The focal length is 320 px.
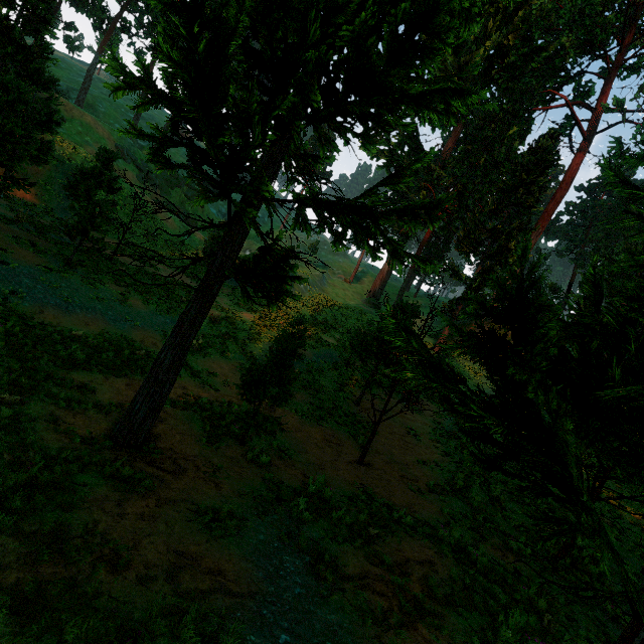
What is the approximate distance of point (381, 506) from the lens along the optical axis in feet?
29.9

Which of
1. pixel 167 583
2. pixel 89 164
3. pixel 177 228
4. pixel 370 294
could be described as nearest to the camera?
pixel 167 583

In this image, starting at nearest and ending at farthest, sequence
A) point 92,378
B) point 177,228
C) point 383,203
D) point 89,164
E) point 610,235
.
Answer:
point 383,203
point 92,378
point 89,164
point 177,228
point 610,235

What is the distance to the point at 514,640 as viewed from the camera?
5461 mm

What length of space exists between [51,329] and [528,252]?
1449 centimetres

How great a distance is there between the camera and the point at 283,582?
5066 mm

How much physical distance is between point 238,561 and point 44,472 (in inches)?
136

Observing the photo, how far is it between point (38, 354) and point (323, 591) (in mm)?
10115

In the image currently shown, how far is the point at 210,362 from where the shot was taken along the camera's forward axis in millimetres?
15711

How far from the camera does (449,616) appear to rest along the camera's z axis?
5578mm

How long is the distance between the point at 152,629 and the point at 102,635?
0.50 meters

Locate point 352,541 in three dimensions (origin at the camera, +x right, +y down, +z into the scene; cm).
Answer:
(67, 477, 699)

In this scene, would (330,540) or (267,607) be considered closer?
(267,607)

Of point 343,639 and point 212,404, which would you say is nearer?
point 343,639

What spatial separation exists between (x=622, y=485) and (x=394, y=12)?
19370 millimetres

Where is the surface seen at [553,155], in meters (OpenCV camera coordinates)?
(22.53, -16.18, 31.28)

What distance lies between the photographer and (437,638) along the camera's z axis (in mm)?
4895

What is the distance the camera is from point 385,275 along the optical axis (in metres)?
45.3

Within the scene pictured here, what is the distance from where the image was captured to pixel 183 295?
2186 cm

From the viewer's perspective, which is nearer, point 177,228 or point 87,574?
point 87,574

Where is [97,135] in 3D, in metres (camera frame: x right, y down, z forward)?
(-27.41, -22.75, 39.25)

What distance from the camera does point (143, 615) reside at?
372 cm

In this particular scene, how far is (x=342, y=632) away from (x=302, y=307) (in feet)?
90.1
